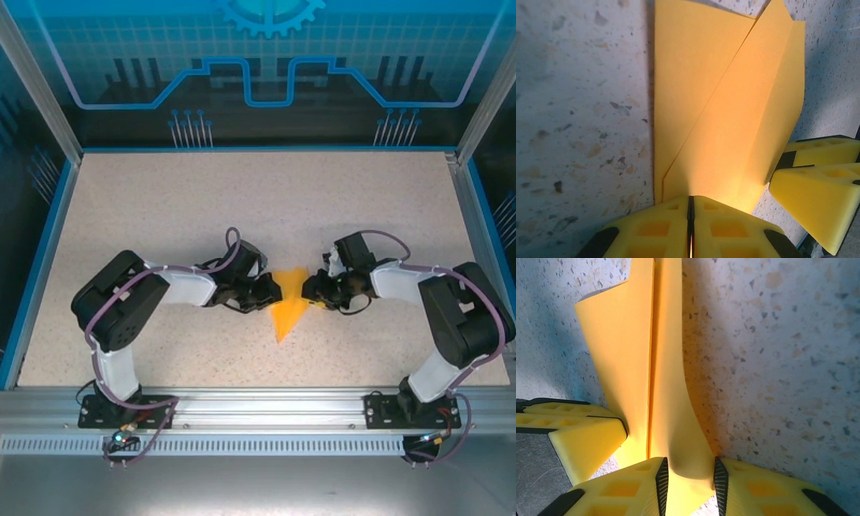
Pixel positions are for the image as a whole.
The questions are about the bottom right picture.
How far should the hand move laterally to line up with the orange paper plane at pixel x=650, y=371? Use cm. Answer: 1.9 cm to the left
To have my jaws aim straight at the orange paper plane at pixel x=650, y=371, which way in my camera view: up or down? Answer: Up
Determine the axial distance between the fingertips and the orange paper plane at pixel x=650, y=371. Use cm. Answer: 2.4 cm
